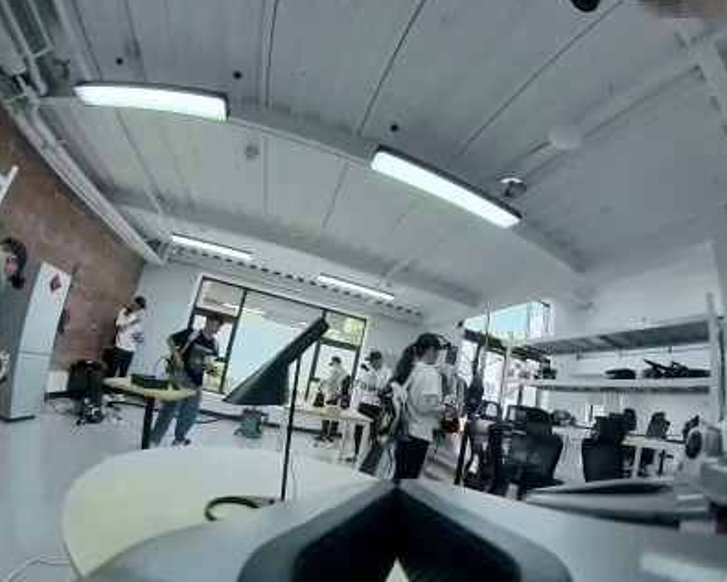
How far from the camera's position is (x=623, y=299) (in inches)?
198.65

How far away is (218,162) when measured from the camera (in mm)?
2394

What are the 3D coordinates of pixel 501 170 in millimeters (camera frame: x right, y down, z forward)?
(969, -897, 1829)

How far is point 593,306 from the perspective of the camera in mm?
5755

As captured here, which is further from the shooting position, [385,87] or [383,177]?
[383,177]

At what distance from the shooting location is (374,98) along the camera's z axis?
5.190 feet

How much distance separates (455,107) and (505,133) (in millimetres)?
354

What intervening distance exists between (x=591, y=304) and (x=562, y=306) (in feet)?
2.705

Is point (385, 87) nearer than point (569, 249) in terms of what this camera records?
Yes

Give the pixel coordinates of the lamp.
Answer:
[271, 363]

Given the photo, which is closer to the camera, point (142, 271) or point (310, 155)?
point (310, 155)

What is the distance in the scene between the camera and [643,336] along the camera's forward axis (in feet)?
4.896

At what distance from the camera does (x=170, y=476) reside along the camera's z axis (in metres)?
0.602

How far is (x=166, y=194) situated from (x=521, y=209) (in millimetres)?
3772

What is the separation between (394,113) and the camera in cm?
165.3

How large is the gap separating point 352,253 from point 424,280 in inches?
41.48

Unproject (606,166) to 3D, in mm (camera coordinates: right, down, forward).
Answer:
(1588, -906, 1441)

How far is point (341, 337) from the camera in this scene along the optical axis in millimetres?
4915
